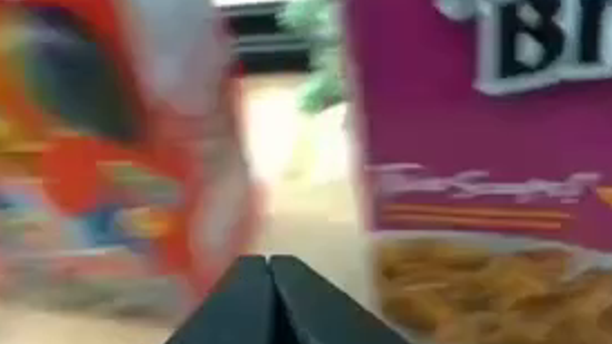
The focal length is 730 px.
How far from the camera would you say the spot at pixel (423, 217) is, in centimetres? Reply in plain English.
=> In this image, the depth of the spot at pixel (423, 217) is roughly 12.3 centimetres.
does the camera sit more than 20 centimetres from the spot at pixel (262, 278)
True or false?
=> False
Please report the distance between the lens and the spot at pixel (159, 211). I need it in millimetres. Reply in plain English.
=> The spot at pixel (159, 211) appears at a camera distance of 145 millimetres.
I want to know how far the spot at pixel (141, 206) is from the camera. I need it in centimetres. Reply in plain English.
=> The spot at pixel (141, 206) sits 14.5 centimetres from the camera.
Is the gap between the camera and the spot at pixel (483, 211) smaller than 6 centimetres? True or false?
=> False
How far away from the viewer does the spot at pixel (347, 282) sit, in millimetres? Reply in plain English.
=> In this image, the depth of the spot at pixel (347, 282) is roughly 175 millimetres.
